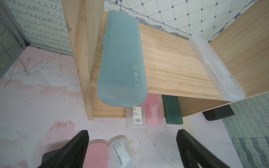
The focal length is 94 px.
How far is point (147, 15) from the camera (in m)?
0.35
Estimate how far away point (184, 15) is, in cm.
35.1
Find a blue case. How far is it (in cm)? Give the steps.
Location: (122, 57)
Edge pixels: (101, 57), (143, 61)
Apparent size = sqrt((143 - 101)^2 + (61 - 57)^2) = 42 px
Physical size: about 7.2 cm
Distance from the camera = focal length * physical size / apparent size = 94 * 7.2 / 42 = 16.1 cm
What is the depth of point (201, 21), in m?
0.37
